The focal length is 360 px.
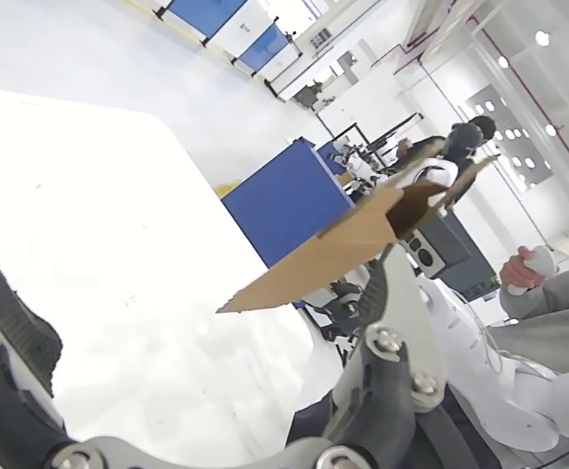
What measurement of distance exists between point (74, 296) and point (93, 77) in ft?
7.004

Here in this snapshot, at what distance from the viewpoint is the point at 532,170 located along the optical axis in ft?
22.552

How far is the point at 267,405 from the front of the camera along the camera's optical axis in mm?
515

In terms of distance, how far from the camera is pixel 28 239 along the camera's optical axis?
0.314 meters

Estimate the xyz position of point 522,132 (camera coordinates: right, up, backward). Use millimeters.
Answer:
(3982, 1734, -6827)

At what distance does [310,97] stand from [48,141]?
6758 millimetres

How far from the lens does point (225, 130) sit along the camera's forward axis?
3595mm

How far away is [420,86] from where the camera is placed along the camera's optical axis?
6850mm

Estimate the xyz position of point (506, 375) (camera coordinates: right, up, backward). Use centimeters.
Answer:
(32.1, -20.5, -58.4)

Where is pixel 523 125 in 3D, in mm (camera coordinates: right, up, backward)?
(3989, 1845, -6812)

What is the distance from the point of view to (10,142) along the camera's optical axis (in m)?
0.355

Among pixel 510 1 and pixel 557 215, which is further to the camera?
pixel 557 215

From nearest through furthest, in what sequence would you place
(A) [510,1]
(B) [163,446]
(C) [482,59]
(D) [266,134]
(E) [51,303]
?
(E) [51,303]
(B) [163,446]
(D) [266,134]
(A) [510,1]
(C) [482,59]

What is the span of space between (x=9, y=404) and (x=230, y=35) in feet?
18.837

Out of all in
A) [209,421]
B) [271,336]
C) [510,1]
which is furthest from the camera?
[510,1]

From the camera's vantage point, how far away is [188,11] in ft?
13.600

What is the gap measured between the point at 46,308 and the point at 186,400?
185 millimetres

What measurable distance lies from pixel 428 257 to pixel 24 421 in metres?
0.357

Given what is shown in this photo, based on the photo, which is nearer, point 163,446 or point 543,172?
point 163,446

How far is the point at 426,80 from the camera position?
6.828m

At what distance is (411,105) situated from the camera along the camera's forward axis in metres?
6.898

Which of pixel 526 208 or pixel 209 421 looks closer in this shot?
pixel 209 421

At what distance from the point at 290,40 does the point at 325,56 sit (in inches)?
27.04
